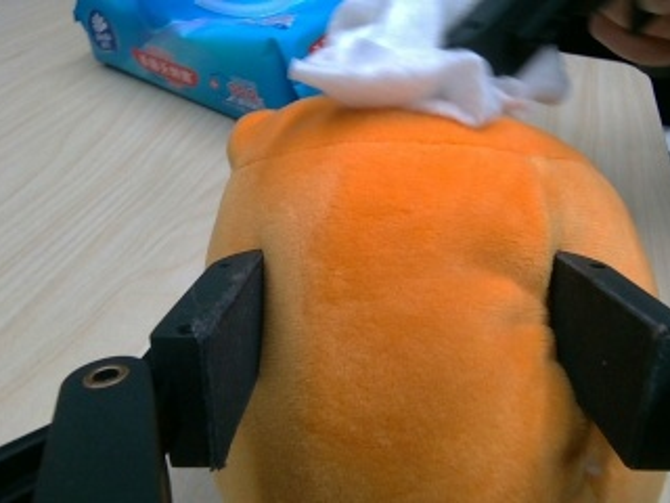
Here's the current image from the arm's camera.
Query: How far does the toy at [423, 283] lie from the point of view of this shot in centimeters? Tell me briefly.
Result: The depth is 8.4 cm.
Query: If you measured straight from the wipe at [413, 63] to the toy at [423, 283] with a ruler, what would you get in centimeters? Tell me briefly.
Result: My estimate is 4.7 cm.
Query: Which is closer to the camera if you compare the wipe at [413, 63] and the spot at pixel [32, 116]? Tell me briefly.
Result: The wipe at [413, 63] is closer to the camera.
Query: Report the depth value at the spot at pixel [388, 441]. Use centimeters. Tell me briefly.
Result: Maybe 7.4 cm.
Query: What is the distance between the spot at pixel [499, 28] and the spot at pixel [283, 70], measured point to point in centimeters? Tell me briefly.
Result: Around 16.4 cm.
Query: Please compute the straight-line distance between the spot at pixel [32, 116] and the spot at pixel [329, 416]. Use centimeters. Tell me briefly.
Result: Just about 32.5 cm.
